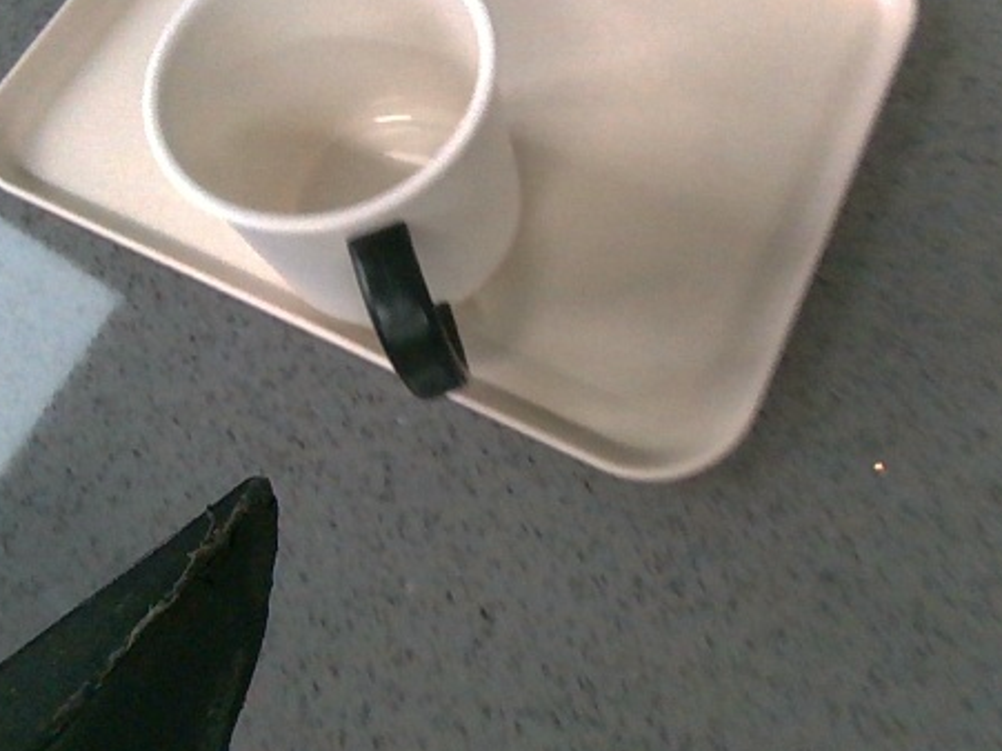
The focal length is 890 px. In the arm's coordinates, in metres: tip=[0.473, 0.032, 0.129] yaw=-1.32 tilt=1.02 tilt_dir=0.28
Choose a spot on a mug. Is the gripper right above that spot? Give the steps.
Mug: at (316, 98)
Where the gripper would land: (620, 673)
Offset right in the image ≈ -0.101 m
Offset up in the image ≈ 0.177 m
Image right, in the arm's axes = (cos(yaw), sin(yaw)) = (cos(-1.32), sin(-1.32)) = (0.248, -0.969)
Image up, in the arm's axes = (-sin(yaw), cos(yaw)) = (0.969, 0.248)
Move = offset right × image right + offset up × image up = -0.101 × (0.248, -0.969) + 0.177 × (0.969, 0.248) = (0.146, 0.142) m
Goal = tip + move = (0.473, 0.032) + (0.146, 0.142) = (0.619, 0.174) m
Length of the move = √(0.146² + 0.142²) = 0.204 m
Lined up (within 0.02 m)? 0.204 ≥ 0.02, so no
